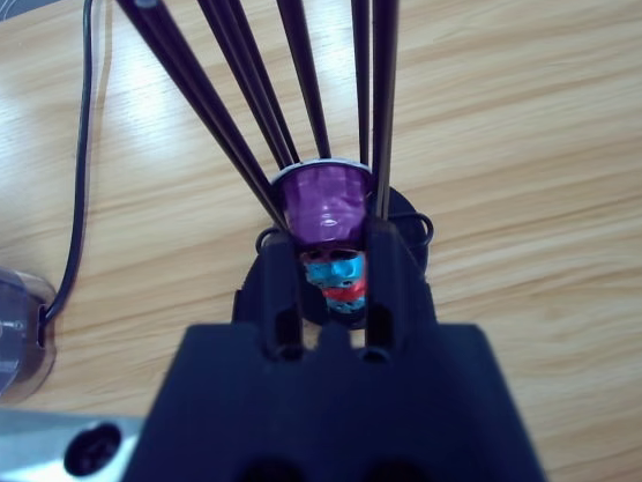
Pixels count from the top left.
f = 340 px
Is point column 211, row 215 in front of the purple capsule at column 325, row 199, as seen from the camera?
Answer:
no
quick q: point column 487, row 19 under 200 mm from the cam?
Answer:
no
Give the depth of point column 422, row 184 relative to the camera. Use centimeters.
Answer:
25.1 cm
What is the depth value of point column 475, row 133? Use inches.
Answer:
10.2 in
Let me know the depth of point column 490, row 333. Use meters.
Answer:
0.212 m
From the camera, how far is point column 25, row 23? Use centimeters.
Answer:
37.8 cm
